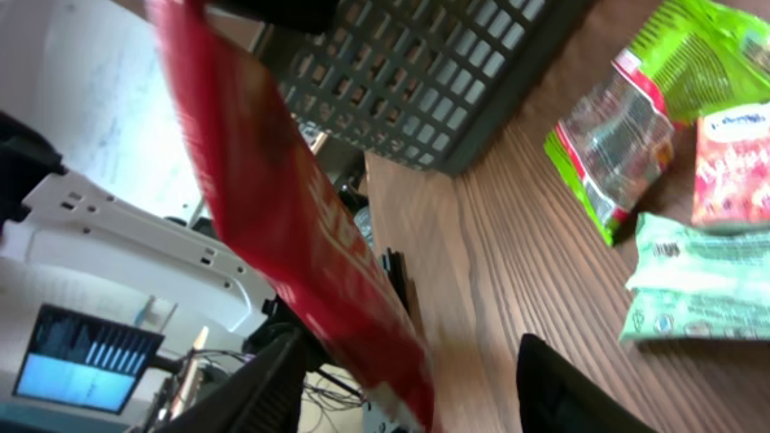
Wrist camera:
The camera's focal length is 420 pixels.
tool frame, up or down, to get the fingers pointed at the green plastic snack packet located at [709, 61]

up

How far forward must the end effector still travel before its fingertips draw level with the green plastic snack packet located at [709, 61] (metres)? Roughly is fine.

approximately 0.19 metres

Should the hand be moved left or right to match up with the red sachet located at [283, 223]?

left

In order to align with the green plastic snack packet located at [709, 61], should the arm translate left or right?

right

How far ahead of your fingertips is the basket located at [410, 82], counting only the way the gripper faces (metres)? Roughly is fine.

approximately 0.39 metres

